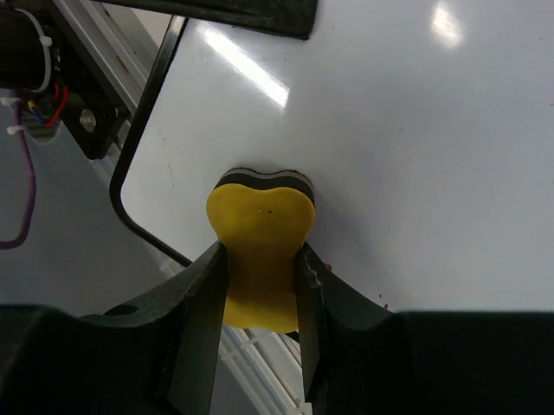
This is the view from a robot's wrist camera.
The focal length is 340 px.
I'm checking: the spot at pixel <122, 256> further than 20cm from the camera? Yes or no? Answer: Yes
